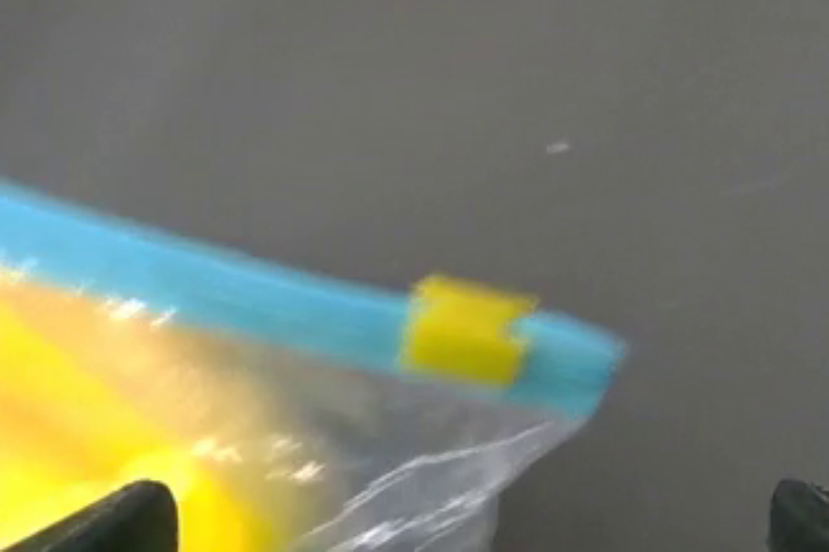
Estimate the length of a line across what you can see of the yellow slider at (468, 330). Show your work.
Actual size ≈ 1.2 cm
Edge pixels: (408, 320), (524, 341)
Size in the image = sqrt((524 - 408)^2 + (341 - 320)^2) = 118 px
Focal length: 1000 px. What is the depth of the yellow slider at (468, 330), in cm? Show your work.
Depth = focal length * actual size / size in the image = 1000 * 1.2 / 118 = 10.2 cm
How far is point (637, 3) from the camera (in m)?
0.365
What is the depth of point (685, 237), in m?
0.318
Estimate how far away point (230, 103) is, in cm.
42.6
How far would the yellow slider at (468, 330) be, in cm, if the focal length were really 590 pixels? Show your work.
Depth = focal length * actual size / size in the image = 590 * 1.2 / 118 = 6.0 cm
